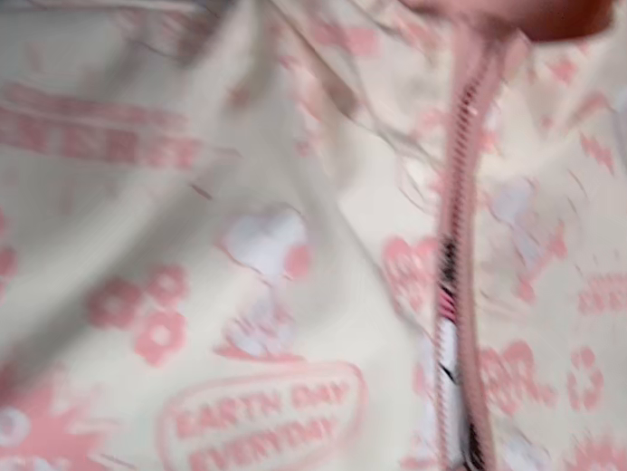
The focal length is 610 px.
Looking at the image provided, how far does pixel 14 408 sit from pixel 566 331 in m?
0.247

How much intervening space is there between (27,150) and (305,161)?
9.1 cm

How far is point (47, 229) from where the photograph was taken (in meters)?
0.180

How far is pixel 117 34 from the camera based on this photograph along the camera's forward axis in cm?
19.5

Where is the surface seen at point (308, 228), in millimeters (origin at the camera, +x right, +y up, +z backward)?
(-2, 2, -221)

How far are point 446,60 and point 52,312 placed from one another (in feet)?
0.576

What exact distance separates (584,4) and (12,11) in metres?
0.227

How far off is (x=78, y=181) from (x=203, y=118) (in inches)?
1.72

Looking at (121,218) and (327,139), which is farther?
(327,139)

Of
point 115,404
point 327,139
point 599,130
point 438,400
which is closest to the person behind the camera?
point 115,404

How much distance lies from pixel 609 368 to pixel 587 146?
10.8 cm

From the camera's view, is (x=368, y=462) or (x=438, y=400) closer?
(x=368, y=462)

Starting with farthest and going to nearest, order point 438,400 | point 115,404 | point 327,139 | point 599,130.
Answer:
1. point 599,130
2. point 438,400
3. point 327,139
4. point 115,404

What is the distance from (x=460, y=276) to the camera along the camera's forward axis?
270mm

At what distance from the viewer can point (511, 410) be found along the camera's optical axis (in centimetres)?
27.7

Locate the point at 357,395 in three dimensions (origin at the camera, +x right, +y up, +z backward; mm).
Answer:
(17, -56, -228)

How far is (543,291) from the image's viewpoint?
295 millimetres

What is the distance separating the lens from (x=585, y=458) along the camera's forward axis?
11.84 inches

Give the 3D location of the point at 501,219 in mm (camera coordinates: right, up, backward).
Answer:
(87, 7, -283)

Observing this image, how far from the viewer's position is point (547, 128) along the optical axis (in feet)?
0.948

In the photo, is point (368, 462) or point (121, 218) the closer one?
point (121, 218)

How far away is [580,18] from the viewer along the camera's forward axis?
26.9cm

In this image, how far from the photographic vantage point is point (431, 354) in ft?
0.839
